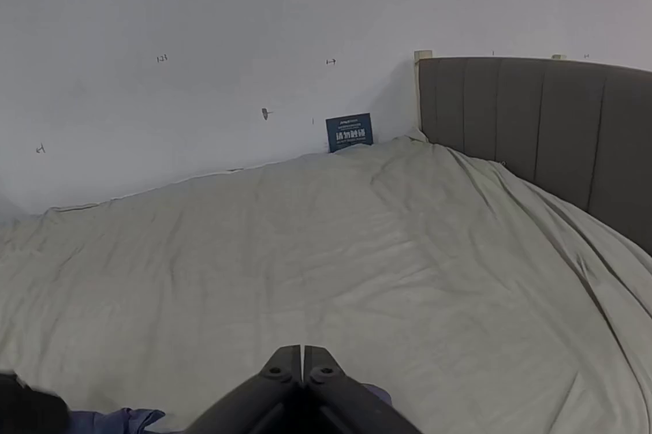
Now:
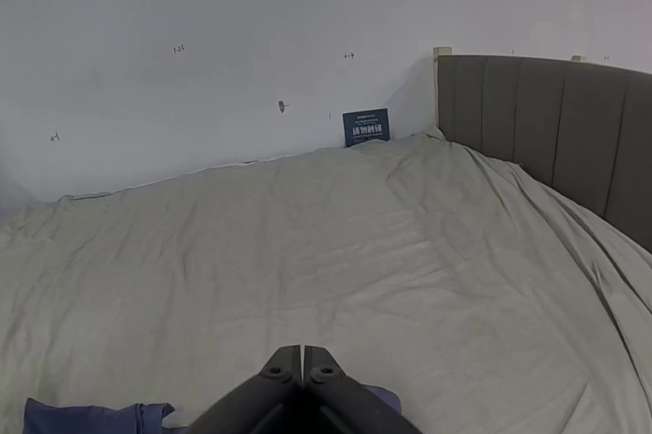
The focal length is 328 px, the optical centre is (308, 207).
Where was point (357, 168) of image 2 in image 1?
[341, 173]
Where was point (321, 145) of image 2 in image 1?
[305, 151]
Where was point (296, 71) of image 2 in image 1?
[279, 79]
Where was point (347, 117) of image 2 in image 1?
[330, 123]
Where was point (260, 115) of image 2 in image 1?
[244, 123]
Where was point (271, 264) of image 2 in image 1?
[258, 269]
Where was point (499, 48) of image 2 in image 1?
[479, 50]
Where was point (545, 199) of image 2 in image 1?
[528, 196]
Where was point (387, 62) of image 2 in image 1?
[369, 67]
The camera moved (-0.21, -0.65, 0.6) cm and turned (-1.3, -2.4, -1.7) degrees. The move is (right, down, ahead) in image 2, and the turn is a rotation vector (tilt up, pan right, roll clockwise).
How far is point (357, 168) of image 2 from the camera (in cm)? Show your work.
Same point in image 1: (341, 173)
Lens distortion: small
With the camera's turn undone = (341, 173) rotated by (1.3, 2.4, 1.7) degrees = (356, 166)
Shift in y = 166 - 168 = -2 px, too small to triangulate
Estimated depth ≈ 91.9 cm
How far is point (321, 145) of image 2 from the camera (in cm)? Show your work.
Same point in image 1: (305, 151)
Lens distortion: small
With the camera's turn undone = (305, 151) rotated by (1.3, 2.4, 1.7) degrees = (321, 143)
Shift in y = 143 - 145 = -2 px, too small to triangulate
Estimated depth ≈ 124.4 cm
